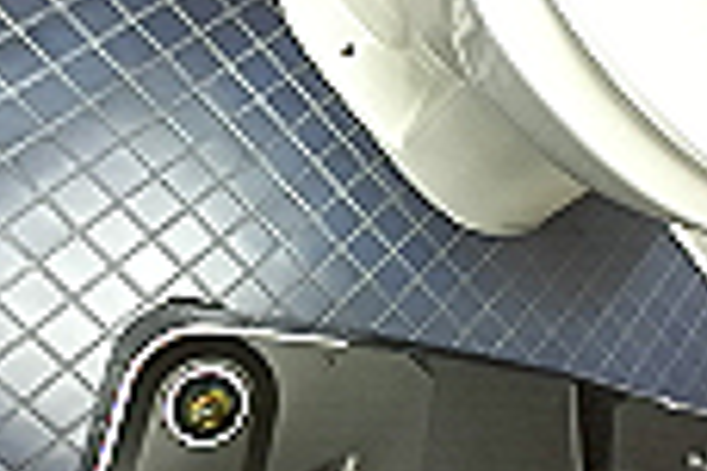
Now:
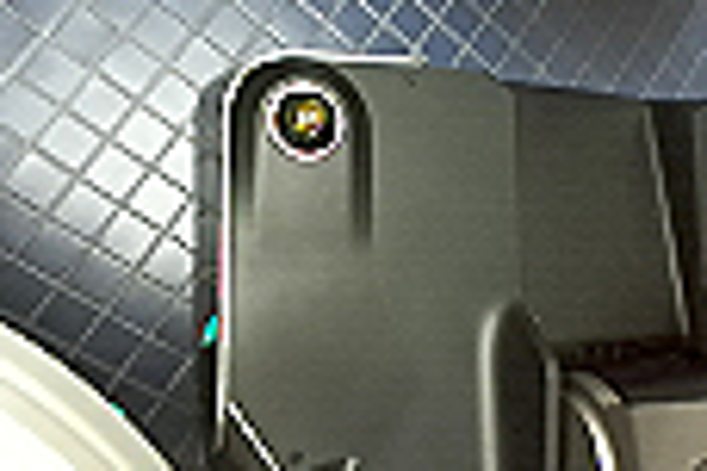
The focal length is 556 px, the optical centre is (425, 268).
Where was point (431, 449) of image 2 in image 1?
out of view
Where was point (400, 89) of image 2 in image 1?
[317, 368]
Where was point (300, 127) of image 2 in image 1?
[197, 416]
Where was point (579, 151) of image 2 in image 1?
[500, 430]
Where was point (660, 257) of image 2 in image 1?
out of view
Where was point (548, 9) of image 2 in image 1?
[502, 251]
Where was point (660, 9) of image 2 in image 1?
[607, 260]
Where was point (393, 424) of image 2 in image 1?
out of view
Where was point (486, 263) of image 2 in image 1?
out of view
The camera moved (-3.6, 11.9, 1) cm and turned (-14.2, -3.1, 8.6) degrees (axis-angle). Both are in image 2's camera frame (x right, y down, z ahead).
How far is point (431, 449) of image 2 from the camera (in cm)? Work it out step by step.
Same point in image 1: out of view, so can't triangulate
Estimated depth ≈ 40.8 cm
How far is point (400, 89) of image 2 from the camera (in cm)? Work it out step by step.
Same point in image 1: (317, 368)
Lens distortion: small
Without the rotation = (317, 368) rotated by (14.2, 3.1, -8.6) degrees = (355, 242)
Shift in y = 242 - 89 = 153 px
Pixels from centre = 242 - 268 = -26 px
Depth = (focal length · move down - pixels from centre · move ahead) / shift = (556 · 11.9 - (-26) · 1) / 153 = (6616.4 - (-26)) / 153 = 6642.4 / 153 = 43.4 cm
